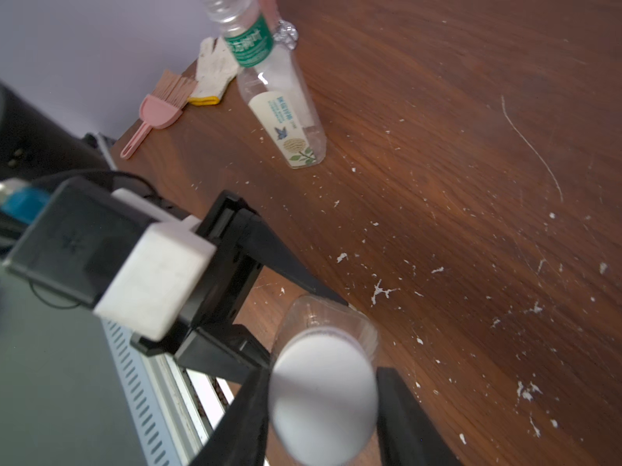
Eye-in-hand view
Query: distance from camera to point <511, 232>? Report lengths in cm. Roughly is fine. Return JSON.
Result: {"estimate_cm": 27}
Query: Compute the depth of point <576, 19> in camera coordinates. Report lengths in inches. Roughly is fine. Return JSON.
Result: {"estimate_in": 13}
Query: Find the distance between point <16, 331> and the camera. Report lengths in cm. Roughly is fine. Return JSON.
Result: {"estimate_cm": 44}
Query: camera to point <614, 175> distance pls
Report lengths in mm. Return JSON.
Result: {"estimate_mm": 262}
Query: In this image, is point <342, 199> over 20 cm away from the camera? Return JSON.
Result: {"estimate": true}
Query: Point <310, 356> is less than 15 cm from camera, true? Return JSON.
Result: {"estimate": true}
